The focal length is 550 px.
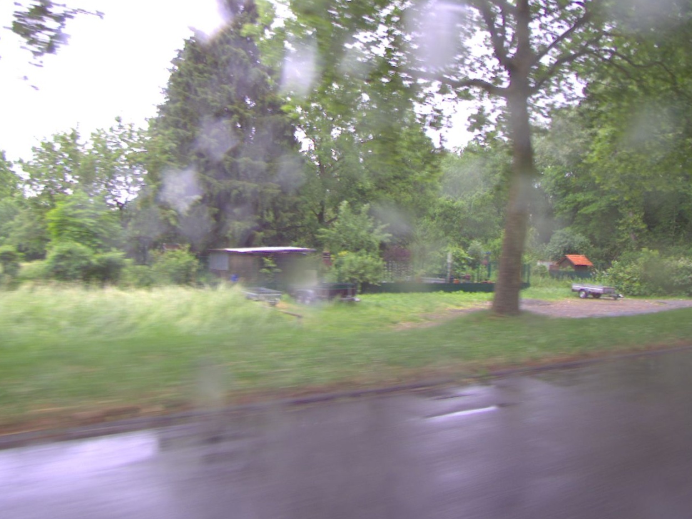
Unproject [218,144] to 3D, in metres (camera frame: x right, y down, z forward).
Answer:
(-8.68, -7.52, 36.55)

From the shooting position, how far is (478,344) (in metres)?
8.00

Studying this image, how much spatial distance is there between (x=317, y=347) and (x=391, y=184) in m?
39.0

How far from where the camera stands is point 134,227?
35347 millimetres

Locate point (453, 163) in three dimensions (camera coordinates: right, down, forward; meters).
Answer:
(15.26, -13.38, 80.69)

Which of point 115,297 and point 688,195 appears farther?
point 688,195

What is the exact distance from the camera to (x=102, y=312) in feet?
48.5

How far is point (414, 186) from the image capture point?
4790 cm

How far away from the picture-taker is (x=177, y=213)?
34.2 m

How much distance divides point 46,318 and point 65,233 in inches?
372

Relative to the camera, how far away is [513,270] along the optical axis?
1306cm

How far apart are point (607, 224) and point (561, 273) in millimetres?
28282

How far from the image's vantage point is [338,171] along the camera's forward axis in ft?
144

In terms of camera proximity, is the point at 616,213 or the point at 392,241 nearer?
the point at 392,241

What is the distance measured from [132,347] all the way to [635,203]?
2575 inches

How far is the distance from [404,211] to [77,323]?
39.0 meters

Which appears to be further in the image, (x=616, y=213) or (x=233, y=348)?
(x=616, y=213)

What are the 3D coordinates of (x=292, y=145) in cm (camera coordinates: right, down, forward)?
(-474, -951, 4734)

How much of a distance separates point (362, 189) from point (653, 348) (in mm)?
34339

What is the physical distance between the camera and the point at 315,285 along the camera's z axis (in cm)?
2413

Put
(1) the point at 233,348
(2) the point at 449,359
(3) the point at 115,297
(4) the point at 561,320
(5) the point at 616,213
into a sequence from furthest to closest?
(5) the point at 616,213 → (3) the point at 115,297 → (4) the point at 561,320 → (2) the point at 449,359 → (1) the point at 233,348

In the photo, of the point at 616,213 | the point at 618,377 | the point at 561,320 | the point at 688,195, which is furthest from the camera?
the point at 616,213

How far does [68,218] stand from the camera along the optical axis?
28.6 m
